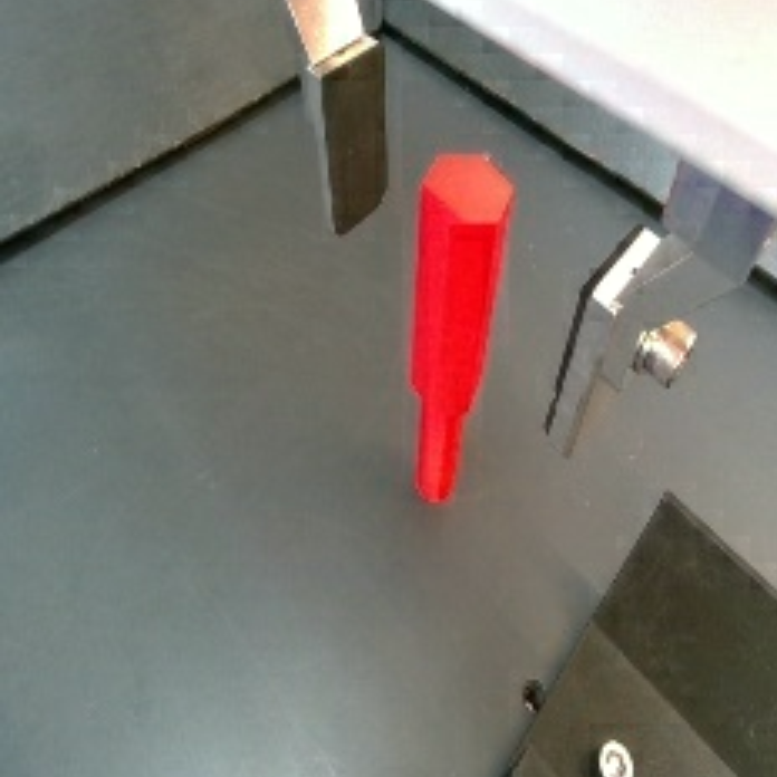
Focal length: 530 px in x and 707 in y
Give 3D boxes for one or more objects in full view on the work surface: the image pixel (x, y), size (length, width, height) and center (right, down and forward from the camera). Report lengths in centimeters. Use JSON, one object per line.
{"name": "red hexagonal peg", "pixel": [463, 202], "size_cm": [2.2, 1.9, 10.0], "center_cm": [1.8, -0.2, 16.2]}

